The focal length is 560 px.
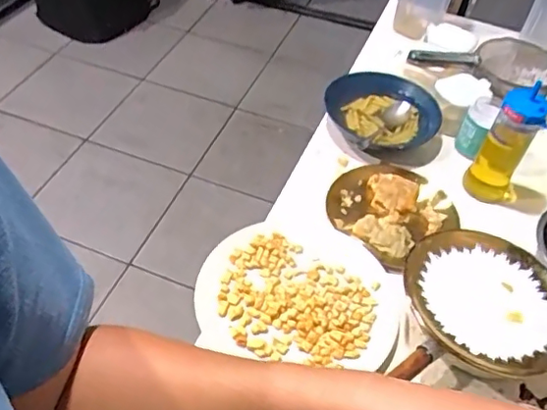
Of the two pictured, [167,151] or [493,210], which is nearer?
[493,210]

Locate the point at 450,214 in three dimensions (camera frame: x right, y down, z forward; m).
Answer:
(0.261, 0.014, 0.845)

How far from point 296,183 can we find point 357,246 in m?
0.144

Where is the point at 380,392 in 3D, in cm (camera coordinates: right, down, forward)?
(5.6, 9.8, 29.5)

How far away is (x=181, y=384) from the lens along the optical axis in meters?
0.331

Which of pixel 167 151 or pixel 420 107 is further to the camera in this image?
pixel 167 151

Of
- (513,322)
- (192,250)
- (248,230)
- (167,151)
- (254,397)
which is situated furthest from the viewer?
(167,151)

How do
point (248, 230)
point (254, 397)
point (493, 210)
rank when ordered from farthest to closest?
point (493, 210)
point (248, 230)
point (254, 397)

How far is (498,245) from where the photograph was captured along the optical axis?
73.7 cm

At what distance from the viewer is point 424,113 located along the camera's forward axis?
1.000 m

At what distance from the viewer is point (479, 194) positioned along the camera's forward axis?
0.930 m

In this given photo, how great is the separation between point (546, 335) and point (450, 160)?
1.250ft

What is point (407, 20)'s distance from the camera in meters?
1.218

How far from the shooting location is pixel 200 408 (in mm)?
323

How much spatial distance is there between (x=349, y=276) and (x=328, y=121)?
29.9 cm

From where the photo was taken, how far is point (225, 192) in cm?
183.7

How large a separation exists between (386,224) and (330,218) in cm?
8.4

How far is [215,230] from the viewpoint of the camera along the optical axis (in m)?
1.849

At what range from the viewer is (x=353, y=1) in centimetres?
274.7

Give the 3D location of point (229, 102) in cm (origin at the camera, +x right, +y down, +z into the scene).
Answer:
(-17.3, -40.1, 219.5)

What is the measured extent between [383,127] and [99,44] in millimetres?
1659

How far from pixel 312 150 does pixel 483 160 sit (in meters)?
0.268

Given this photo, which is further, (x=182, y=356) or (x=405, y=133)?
(x=405, y=133)
